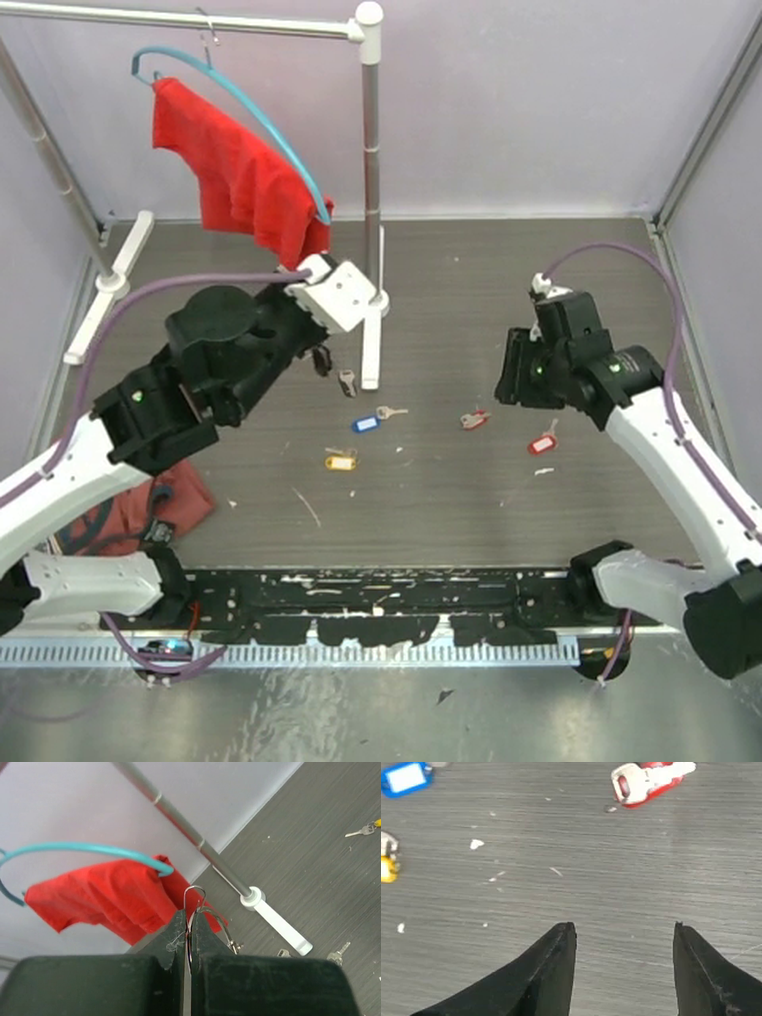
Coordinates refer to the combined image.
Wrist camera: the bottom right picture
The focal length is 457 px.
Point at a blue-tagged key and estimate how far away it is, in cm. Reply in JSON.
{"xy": [404, 779], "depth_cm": 32.7}
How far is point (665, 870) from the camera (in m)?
0.300
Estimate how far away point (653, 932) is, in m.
0.314
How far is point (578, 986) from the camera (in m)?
0.340
